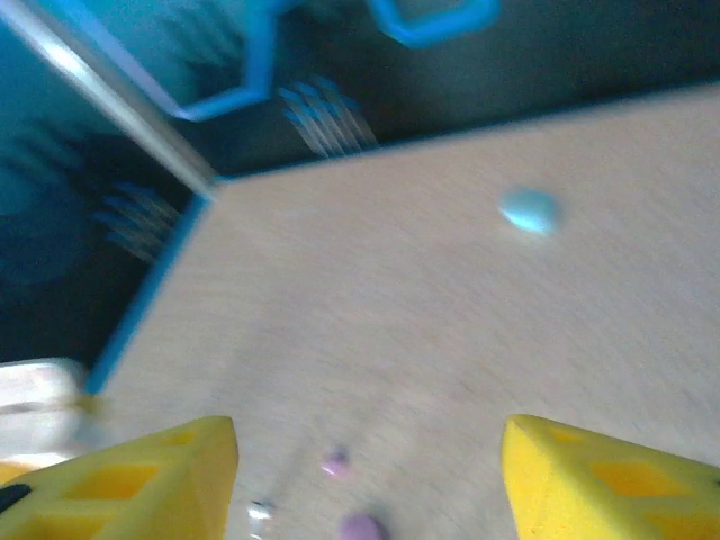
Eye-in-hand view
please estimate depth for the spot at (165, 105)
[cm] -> 82 centimetres
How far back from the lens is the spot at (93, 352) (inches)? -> 31 inches
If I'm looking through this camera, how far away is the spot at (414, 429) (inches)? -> 17 inches
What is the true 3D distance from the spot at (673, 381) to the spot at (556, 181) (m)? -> 0.25 metres
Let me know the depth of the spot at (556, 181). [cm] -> 50 centimetres
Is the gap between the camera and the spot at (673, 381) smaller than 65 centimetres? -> yes
